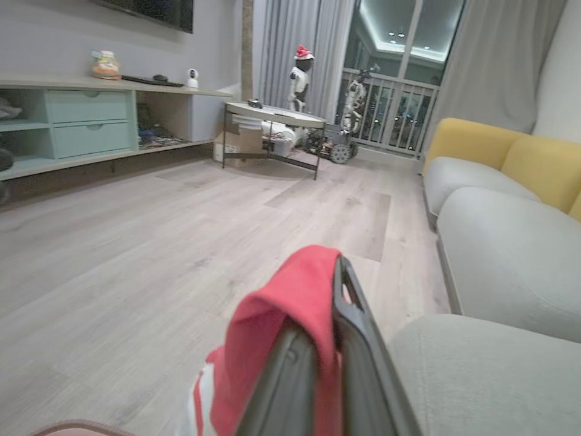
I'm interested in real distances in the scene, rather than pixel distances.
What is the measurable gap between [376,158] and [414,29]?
158.6cm

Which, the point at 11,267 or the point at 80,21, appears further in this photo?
the point at 80,21

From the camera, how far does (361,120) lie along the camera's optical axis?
3462 millimetres

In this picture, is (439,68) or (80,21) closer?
(80,21)

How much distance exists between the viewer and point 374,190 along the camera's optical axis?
253.3cm

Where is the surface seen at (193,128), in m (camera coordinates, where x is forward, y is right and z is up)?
(2.296, -0.689, 0.644)

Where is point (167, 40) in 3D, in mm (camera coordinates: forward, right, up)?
(2342, -898, 1308)

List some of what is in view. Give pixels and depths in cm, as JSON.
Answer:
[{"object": "dark metal balcony railing", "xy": [400, 109], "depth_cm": 374.7}]

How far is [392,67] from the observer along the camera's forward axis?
145.26 inches

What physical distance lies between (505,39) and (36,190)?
4035mm

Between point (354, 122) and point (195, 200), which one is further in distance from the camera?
point (354, 122)

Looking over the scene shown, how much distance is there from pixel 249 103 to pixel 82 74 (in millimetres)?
1142

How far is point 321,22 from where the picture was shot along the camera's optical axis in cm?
349.3

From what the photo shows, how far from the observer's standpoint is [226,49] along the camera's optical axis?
9.850 feet

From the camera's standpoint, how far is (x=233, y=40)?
3.061 meters

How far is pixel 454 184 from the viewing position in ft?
5.423

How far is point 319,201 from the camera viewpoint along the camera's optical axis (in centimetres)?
206.3

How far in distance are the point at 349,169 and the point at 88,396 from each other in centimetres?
275.6
